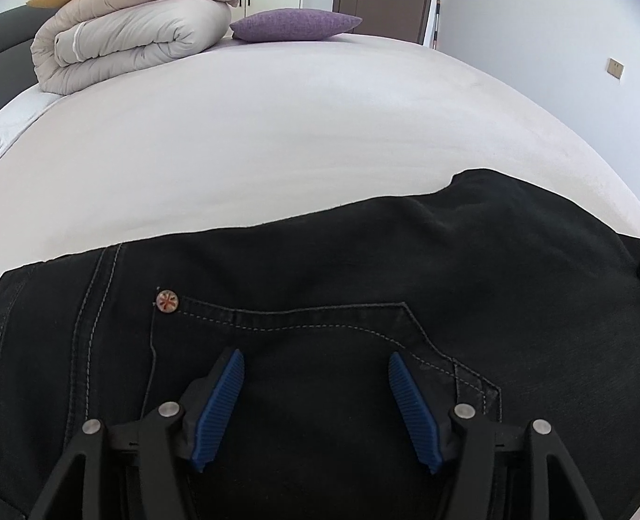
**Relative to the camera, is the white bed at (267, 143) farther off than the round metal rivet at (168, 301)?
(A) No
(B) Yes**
(B)

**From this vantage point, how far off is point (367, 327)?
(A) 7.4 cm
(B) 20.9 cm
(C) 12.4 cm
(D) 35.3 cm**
(C)

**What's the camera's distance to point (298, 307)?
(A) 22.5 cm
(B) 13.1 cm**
(B)

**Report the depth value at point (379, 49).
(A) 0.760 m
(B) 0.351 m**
(A)

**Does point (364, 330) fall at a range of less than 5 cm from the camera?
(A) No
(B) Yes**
(A)

